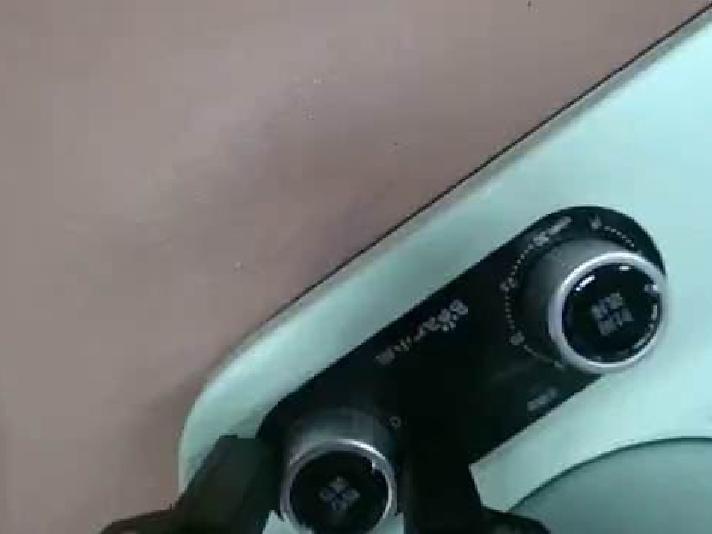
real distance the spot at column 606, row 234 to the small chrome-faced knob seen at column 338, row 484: 9.9 centimeters
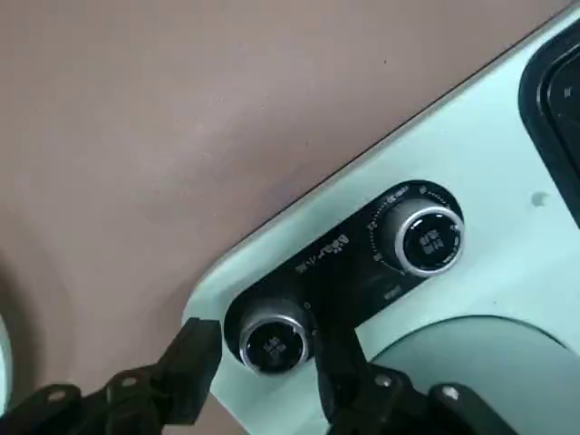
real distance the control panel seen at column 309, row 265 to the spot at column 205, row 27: 14.6 centimeters
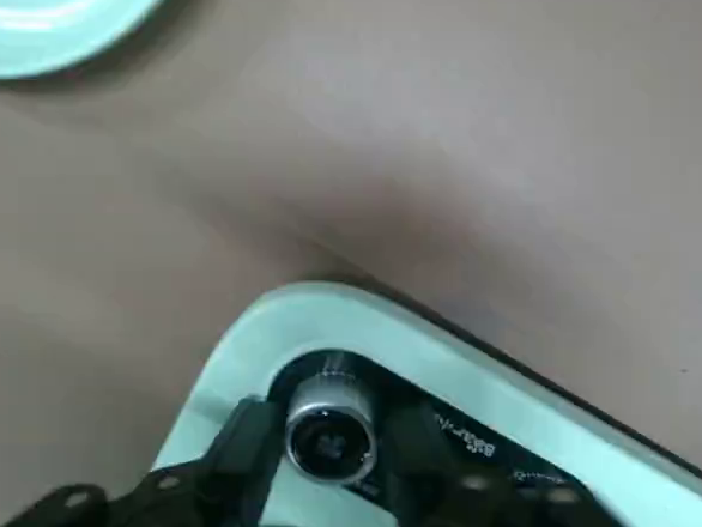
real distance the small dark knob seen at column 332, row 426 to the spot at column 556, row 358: 11.9 centimeters
